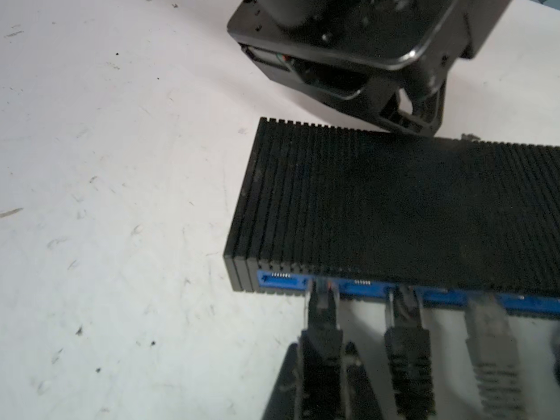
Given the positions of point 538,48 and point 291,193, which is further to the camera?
point 538,48

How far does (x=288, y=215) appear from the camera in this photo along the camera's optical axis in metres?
0.113

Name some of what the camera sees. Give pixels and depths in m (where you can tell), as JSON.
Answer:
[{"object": "switch", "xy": [405, 208], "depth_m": 0.113}, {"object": "grey connector", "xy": [494, 353]}, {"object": "plug", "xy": [322, 320], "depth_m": 0.097}, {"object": "black connector", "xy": [407, 353], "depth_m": 0.092}]

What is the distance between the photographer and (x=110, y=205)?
0.149 m

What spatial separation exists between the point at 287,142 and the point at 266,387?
87 millimetres

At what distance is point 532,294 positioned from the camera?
94 millimetres

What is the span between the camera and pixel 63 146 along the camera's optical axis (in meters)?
0.170

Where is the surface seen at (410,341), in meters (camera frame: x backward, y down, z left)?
(-0.094, 0.039, -0.041)

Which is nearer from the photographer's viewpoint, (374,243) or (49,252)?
(374,243)

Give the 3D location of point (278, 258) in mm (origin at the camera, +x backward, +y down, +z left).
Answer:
(-103, 15, 0)

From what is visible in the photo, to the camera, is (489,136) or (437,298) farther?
(489,136)

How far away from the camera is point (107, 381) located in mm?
112

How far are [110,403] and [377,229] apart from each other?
102mm

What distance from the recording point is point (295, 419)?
2.71 inches

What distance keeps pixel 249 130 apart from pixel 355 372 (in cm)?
12.8

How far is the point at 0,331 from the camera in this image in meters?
0.124

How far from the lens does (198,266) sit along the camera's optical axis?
0.131 metres

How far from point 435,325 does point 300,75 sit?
104mm
